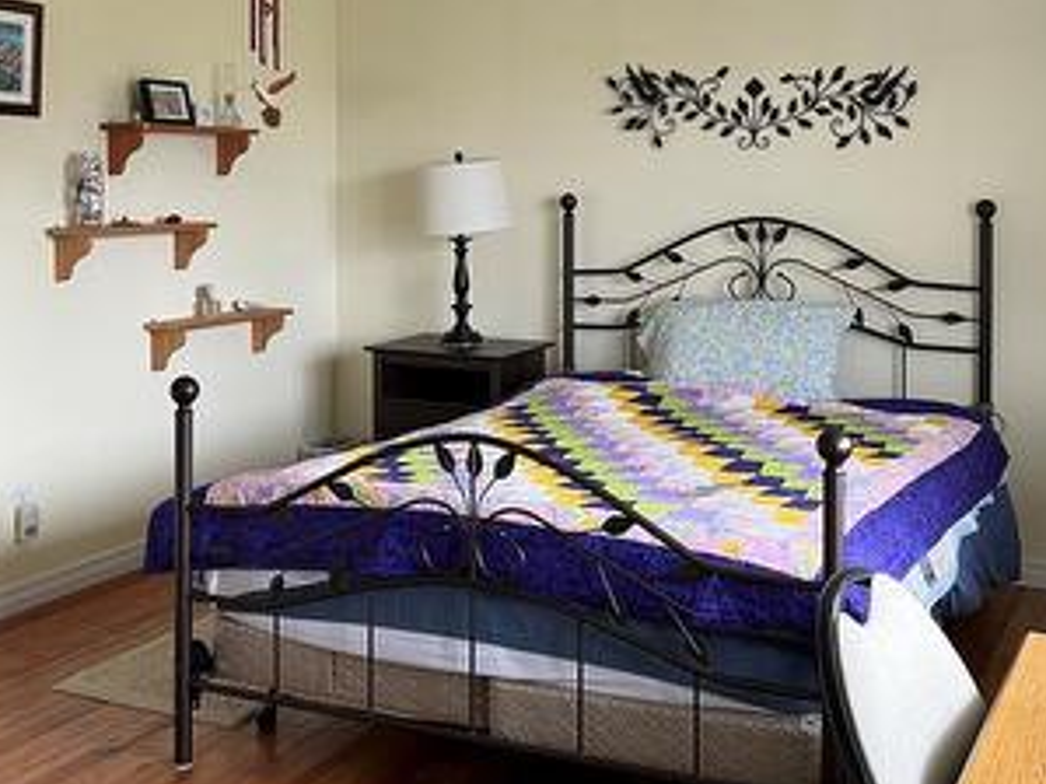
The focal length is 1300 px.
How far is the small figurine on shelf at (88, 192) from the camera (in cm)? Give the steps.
Endpoints: (89, 151), (89, 224)
True size ~ 23.9 cm
Size in pixels = 224 - 151 = 73 px
Depth = focal length * true size / size in pixels = 1300 * 23.9 / 73 = 425.6 cm
